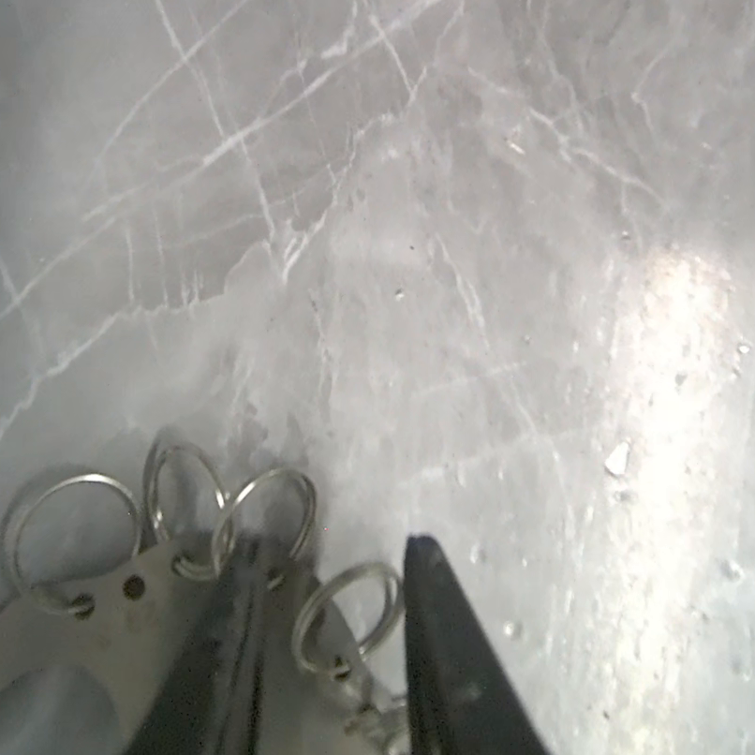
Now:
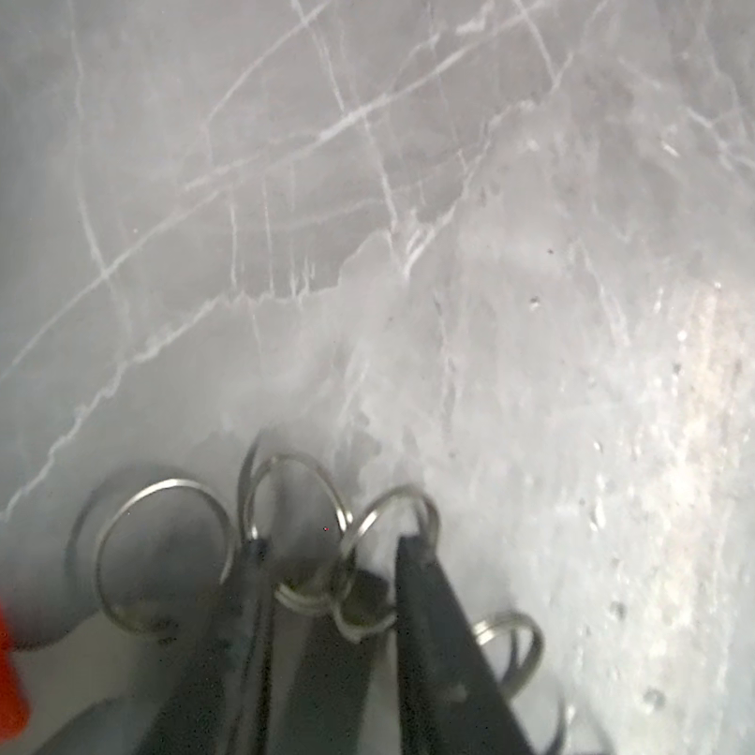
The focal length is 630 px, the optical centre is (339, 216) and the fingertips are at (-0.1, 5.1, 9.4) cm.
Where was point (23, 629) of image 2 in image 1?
out of view
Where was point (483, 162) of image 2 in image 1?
[350, 172]
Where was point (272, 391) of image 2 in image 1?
[170, 391]
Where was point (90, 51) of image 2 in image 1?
out of view
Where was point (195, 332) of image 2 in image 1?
[99, 344]
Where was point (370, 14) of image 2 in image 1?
[243, 46]
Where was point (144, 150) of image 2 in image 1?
[46, 186]
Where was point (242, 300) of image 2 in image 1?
[139, 313]
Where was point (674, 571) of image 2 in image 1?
[527, 518]
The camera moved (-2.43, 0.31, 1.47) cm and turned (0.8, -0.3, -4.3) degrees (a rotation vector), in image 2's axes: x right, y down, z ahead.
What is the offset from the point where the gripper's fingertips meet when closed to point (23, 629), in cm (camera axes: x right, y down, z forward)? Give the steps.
Same point in image 1: out of view, so can't triangulate
Depth by eye ≈ 10.6 cm
Right of the camera ≈ -5.3 cm
Down from the camera ≈ 6.5 cm
Offset = (right, down, depth) - fingertips = (-5.3, 6.5, 10.6) - (-0.1, 5.1, 9.4) = (-5.2, 1.4, 1.2) cm
Between the fingers? no
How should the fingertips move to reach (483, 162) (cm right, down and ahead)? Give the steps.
Same point in image 1: (350, 172)
Lens distortion: small
Without the rotation = (350, 172) rotated by (-0.8, 0.3, 4.3) degrees = (356, 182)
Shift in x = 356 - 483 = -127 px
Pixels from centre = 356 - 339 = 17 px
Depth = (focal length × move right - pixels from centre × move ahead) / shift = (630 × (-2.43) - 17 × 1.47) / (-127) = (-1530.9 - 24.99) / (-127) = -1555.89 / (-127) = 12.3 cm
Right of the camera = (x - centre x) × depth / focal length = (483 - 339) × 12.3 / 630 = 2.8 cm
Down from the camera = (y - centre y) × depth / focal length = (162 - 216) × 12.3 / 630 = -1.1 cm
Offset = (right, down, depth) - fingertips = (2.8, -1.1, 12.3) - (-0.1, 5.1, 9.4) = (2.9, -6.2, 2.9) cm
Between the fingers? no
